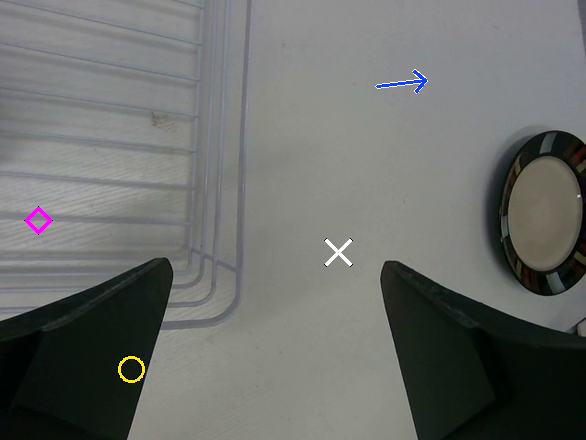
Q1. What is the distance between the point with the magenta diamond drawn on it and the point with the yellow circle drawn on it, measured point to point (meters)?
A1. 0.22 m.

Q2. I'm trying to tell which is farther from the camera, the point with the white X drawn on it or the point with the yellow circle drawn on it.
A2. The point with the white X drawn on it.

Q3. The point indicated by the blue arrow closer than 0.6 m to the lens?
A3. Yep.

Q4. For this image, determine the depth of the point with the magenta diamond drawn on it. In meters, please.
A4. 0.27 m.

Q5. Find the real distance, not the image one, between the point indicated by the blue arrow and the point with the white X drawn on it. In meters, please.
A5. 0.23 m.

